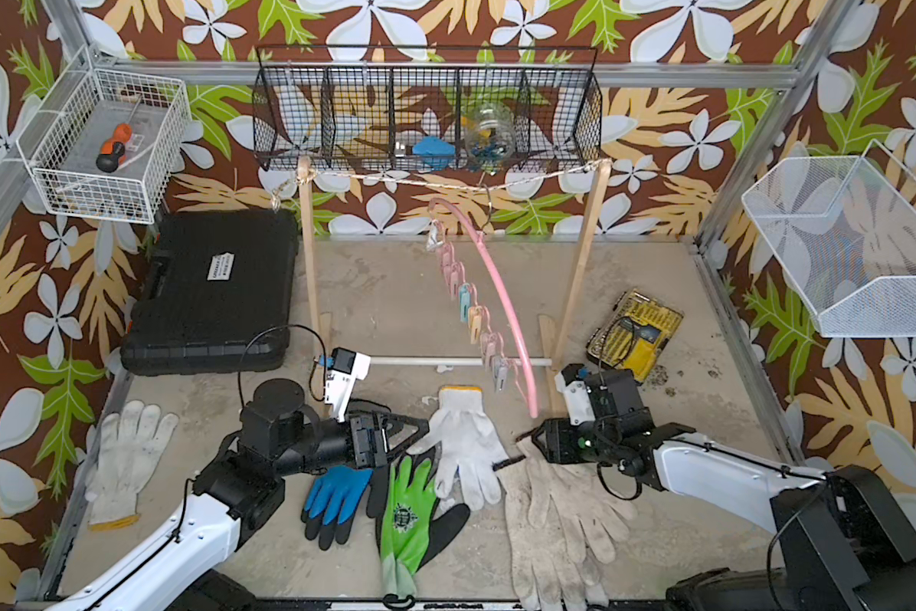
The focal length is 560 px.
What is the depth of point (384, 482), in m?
0.877
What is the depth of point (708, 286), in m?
1.191
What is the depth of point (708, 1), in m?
0.877
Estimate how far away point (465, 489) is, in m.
0.880
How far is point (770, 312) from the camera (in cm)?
106.2
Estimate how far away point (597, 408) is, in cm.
75.8
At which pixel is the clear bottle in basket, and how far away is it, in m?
(494, 121), 0.939 m
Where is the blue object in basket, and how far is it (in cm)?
(434, 152), 96.0 cm
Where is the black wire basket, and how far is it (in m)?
(397, 110), 0.994 m
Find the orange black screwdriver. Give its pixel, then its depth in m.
(114, 153), 0.813 m
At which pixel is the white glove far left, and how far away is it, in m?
(132, 440), 0.936 m
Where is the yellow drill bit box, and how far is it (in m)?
(629, 339), 1.036 m
